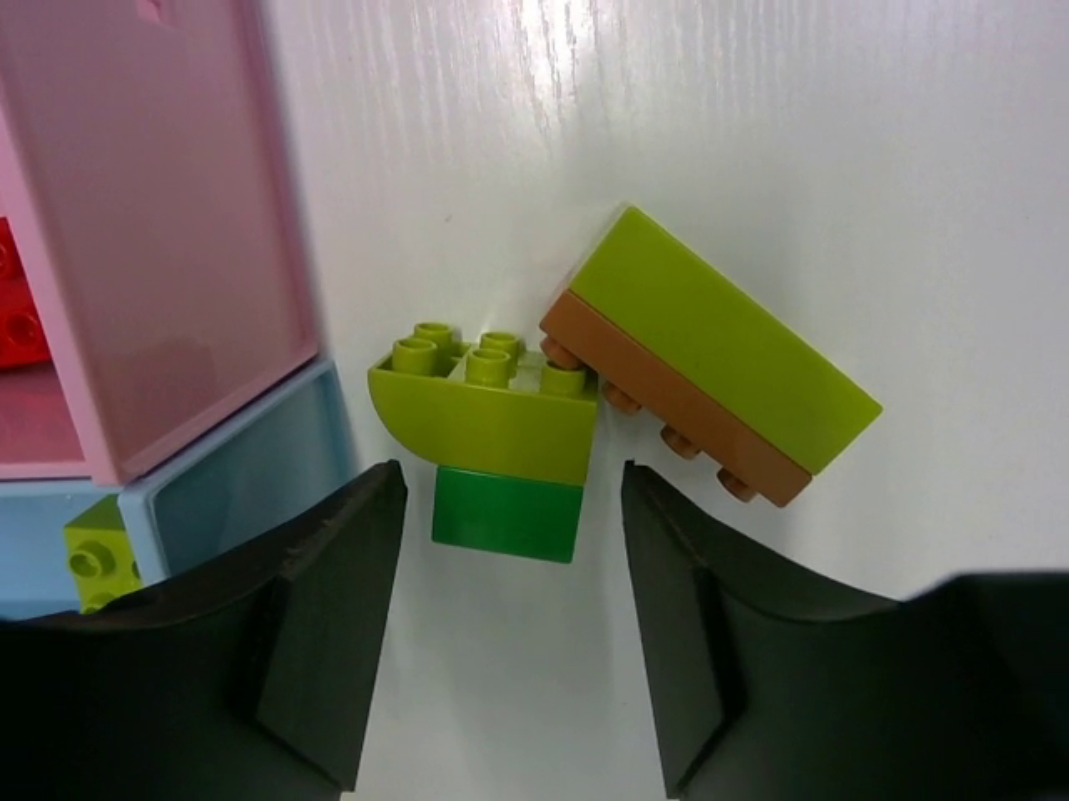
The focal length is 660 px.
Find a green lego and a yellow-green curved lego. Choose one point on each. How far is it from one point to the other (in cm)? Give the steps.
Green lego: at (505, 513), depth: about 14.1 cm
Yellow-green curved lego: at (486, 419), depth: about 13.4 cm
Difference across the image: about 2.1 cm
Depth difference = 14.1 - 13.4 = 0.7 cm
Distance = sqrt(difference across the image^2 + depth difference^2) = sqrt(2.1^2 + 0.7^2) = 2.2 cm
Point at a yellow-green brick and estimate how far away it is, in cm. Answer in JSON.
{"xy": [94, 556], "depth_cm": 13.8}
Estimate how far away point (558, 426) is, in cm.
13.3
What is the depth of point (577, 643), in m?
0.187
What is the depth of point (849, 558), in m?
0.170
